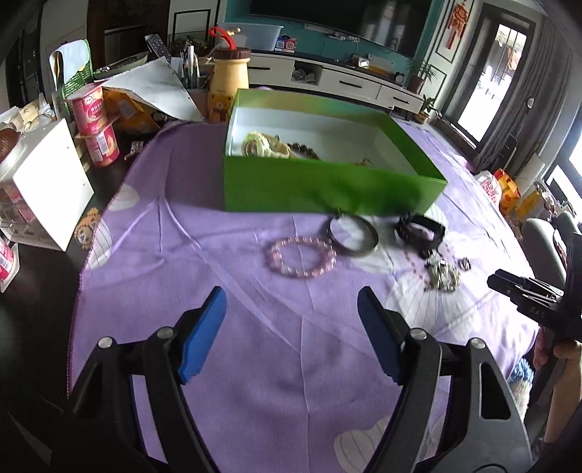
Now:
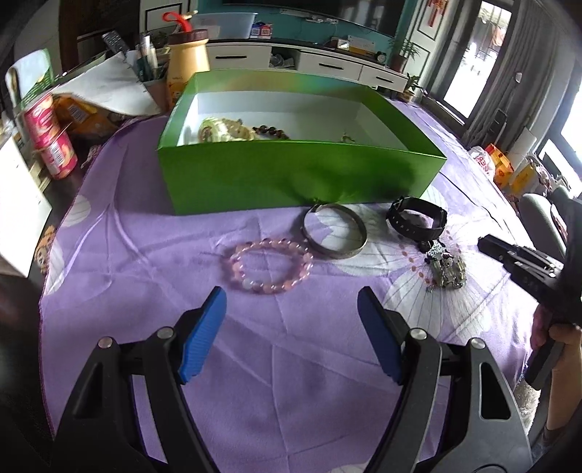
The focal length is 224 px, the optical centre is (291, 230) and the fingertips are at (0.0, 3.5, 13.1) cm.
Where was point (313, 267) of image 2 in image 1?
[336, 261]
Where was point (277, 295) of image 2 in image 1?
[307, 280]
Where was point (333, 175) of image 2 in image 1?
[353, 191]
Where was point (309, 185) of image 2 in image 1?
[334, 197]
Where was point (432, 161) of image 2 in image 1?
[436, 185]
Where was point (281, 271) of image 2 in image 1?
[311, 263]
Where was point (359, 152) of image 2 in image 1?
[376, 174]
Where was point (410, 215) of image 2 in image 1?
[415, 229]
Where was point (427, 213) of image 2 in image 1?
[429, 227]
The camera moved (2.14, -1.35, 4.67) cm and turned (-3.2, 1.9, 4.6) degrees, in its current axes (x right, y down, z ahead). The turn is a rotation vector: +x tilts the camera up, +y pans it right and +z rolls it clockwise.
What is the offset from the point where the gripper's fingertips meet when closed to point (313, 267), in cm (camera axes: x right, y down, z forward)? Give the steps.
Same point in image 1: (336, 261)
Lens distortion: small
Corrected for the turn = (336, 261) rotated by (3.2, -1.9, -4.6) degrees = (330, 245)
Shift in y = 245 − 267 = -22 px
Pixels from centre = 245 − 230 = 15 px
Depth = (focal length × move down − pixels from centre × move ahead) / shift = (224 × (-1.35) − 15 × 4.67) / (-22) = (-302.4 − 70.05) / (-22) = -372.45 / (-22) = 16.9 cm
Right of the camera = (x − centre x) × depth / focal length = (313 − 291) × 16.9 / 224 = 1.7 cm
Down from the camera = (y − centre y) × depth / focal length = (267 − 230) × 16.9 / 224 = 2.8 cm
From the fingertips = (right, down, depth) − fingertips = (1.7, 2.8, 16.9) − (0.0, 3.5, 13.1) = (1.7, -0.7, 3.8) cm
Between the fingers? no
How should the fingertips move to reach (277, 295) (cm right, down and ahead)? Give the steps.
Same point in image 1: (307, 280)
Lens distortion: small
Corrected for the turn = (307, 280) rotated by (3.2, -1.9, -4.6) degrees = (303, 266)
Shift in y = 266 − 295 = -29 px
Pixels from centre = 266 − 230 = 36 px
Depth = (focal length × move down − pixels from centre × move ahead) / shift = (224 × (-1.35) − 36 × 4.67) / (-29) = (-302.4 − 168.12) / (-29) = -470.52 / (-29) = 16.2 cm
Right of the camera = (x − centre x) × depth / focal length = (277 − 291) × 16.2 / 224 = -1.0 cm
Down from the camera = (y − centre y) × depth / focal length = (295 − 230) × 16.2 / 224 = 4.7 cm
From the fingertips = (right, down, depth) − fingertips = (-1.0, 4.7, 16.2) − (0.0, 3.5, 13.1) = (-1.0, 1.2, 3.1) cm
Between the fingers? no
